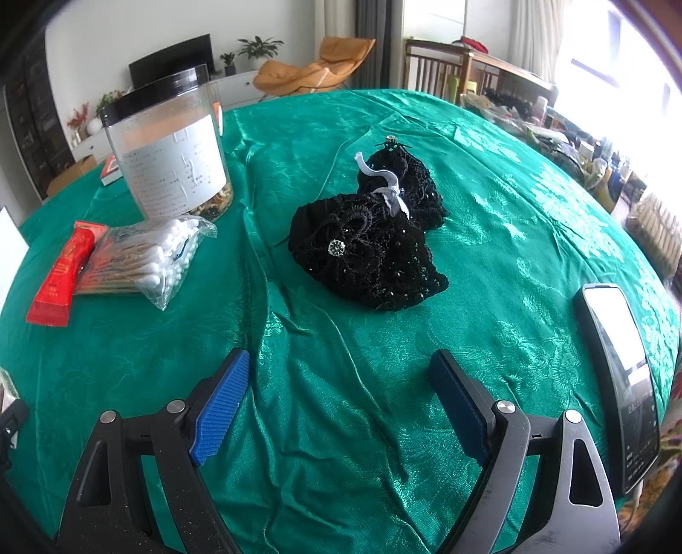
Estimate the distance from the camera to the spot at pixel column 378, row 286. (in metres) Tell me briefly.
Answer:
It's about 0.132 metres away.
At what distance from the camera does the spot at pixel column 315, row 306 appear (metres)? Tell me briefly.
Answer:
About 0.141 metres.
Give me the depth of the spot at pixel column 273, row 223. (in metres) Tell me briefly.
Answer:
I'd say 0.184 metres.
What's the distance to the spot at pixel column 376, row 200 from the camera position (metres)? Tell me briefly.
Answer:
0.142 metres or so.
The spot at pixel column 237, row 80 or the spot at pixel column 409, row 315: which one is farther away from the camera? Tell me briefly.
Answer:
The spot at pixel column 237, row 80 is further away.
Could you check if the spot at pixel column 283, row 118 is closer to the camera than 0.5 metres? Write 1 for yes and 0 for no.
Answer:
1
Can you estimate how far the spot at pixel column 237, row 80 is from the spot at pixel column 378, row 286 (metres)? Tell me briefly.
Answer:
Roughly 2.760 metres.
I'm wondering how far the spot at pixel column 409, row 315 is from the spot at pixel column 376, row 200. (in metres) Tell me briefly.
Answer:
It's about 0.066 metres.
